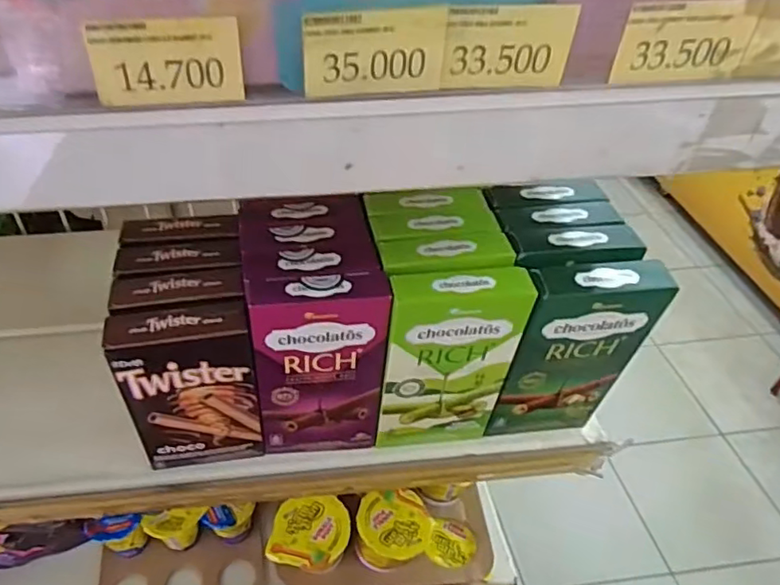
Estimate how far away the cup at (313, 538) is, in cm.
60.1
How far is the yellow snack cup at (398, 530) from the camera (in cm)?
61.4
